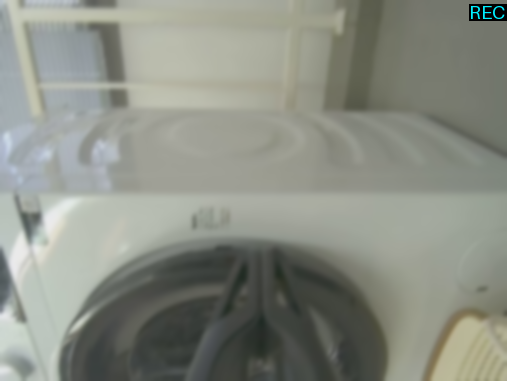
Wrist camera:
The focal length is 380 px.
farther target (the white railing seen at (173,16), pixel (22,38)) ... The white railing seen at (173,16).
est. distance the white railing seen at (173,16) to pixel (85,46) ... 26.8 centimetres.
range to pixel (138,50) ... 112.4 centimetres.
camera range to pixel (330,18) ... 114.0 centimetres.
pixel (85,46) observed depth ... 106.9 centimetres.
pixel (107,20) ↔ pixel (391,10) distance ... 76.8 centimetres.
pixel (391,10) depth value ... 99.6 centimetres.
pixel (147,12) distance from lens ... 105.5 centimetres.
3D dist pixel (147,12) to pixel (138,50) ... 11.7 centimetres.
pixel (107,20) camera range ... 101.9 centimetres.
